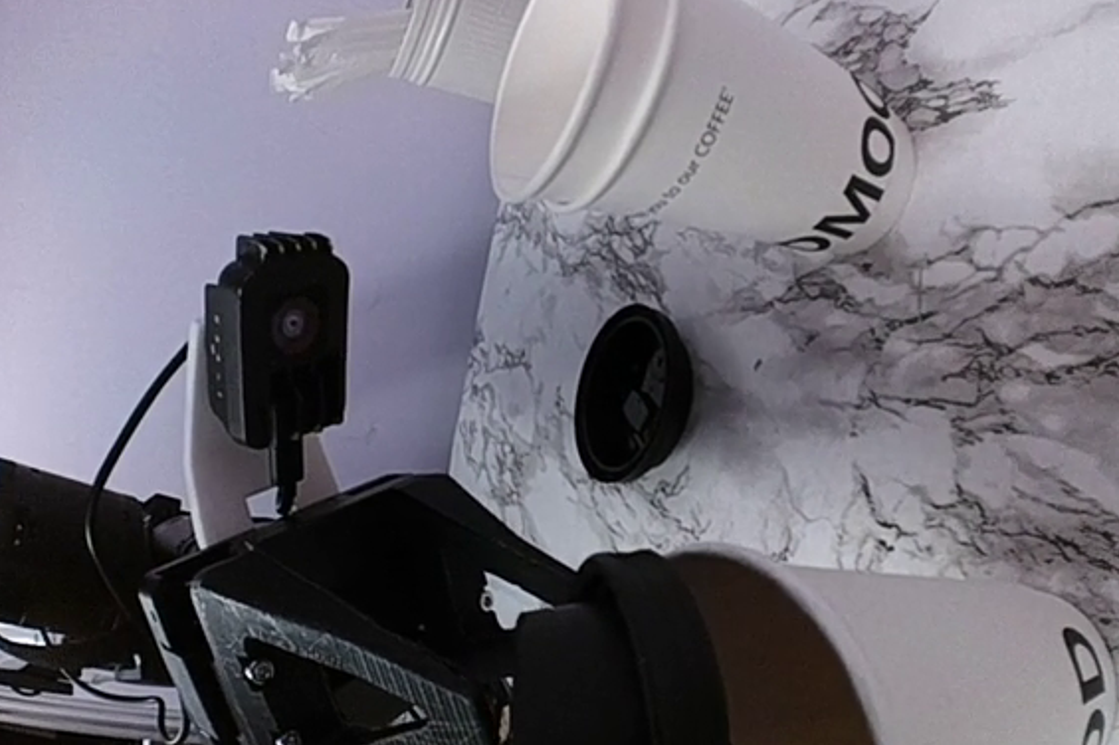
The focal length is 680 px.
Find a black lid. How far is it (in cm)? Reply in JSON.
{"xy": [634, 393], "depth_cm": 35.3}
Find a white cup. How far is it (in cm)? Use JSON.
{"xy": [652, 96], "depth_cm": 15.3}
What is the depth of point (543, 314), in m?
0.506
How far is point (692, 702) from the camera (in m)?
0.077
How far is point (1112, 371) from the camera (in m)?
0.143
